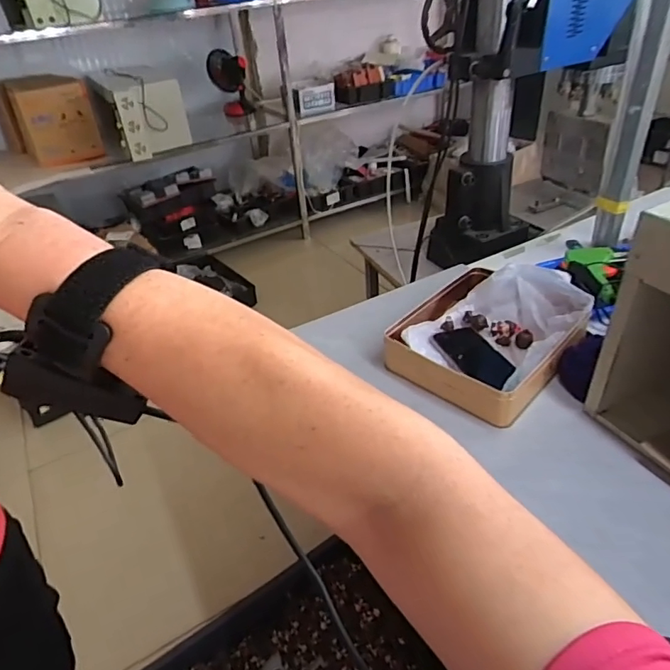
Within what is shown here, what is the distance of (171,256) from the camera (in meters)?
2.54

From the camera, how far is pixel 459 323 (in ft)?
2.75

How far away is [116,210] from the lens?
8.580 feet

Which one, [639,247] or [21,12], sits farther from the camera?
[21,12]

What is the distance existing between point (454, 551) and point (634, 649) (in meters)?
0.07

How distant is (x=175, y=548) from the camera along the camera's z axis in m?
1.32

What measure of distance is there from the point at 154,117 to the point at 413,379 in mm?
1993

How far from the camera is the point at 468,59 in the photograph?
100.7 cm

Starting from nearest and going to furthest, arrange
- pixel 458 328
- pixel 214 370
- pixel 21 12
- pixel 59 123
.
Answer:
pixel 214 370 < pixel 458 328 < pixel 21 12 < pixel 59 123

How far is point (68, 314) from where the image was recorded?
0.731 feet

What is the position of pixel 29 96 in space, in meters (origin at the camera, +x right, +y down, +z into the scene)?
(-1.195, -0.931, 2.004)

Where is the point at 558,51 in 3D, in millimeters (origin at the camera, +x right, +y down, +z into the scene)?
(451, -571, 1032)

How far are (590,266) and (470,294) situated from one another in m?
0.28

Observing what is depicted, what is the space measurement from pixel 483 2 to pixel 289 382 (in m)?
1.08

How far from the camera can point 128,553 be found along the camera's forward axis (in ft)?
4.33

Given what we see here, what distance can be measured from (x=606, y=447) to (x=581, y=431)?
0.03m

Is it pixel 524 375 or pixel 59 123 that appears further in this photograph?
pixel 59 123

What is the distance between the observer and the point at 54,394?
26.6 cm

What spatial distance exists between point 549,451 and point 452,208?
73.1 centimetres

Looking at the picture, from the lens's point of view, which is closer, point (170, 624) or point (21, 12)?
point (170, 624)

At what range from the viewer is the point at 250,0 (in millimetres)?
2382

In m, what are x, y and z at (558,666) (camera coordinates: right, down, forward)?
(0.078, 0.116, 0.179)

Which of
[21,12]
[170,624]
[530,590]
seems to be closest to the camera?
[530,590]
